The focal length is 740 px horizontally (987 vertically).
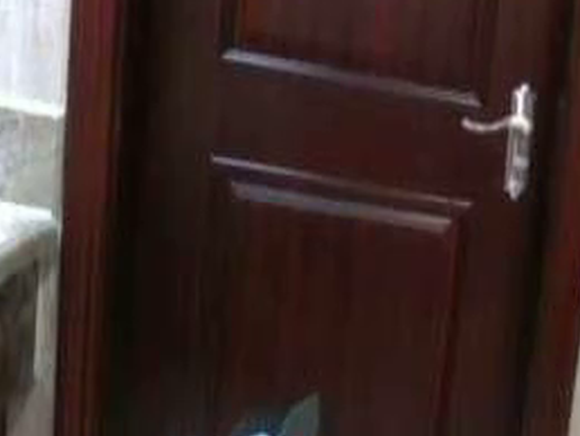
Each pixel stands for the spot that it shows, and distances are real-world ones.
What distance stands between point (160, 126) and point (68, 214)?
0.18 metres

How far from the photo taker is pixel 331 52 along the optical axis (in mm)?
1220

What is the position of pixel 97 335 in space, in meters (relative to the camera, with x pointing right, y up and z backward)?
(-0.283, -0.135, -1.223)

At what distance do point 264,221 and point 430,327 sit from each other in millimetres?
312

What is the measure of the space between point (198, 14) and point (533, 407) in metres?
0.72

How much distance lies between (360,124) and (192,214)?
30.3 cm

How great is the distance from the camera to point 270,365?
4.260 feet

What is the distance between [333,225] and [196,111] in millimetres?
266

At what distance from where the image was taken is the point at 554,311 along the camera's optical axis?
108.9cm

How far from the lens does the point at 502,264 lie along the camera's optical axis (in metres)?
1.21

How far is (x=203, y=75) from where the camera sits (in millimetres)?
1256

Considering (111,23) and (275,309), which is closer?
(111,23)

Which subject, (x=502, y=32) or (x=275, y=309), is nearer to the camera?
(x=502, y=32)

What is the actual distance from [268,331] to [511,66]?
533 millimetres

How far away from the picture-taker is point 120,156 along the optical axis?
3.971 feet

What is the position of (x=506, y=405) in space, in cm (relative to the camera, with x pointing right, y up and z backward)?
(37.8, -24.8, -123.9)

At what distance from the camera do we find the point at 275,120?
1247 mm

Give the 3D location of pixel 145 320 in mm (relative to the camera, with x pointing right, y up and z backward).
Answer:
(-232, -128, -1324)

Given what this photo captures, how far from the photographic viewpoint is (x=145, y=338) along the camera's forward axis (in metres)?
1.33

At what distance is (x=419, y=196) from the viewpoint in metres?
1.22
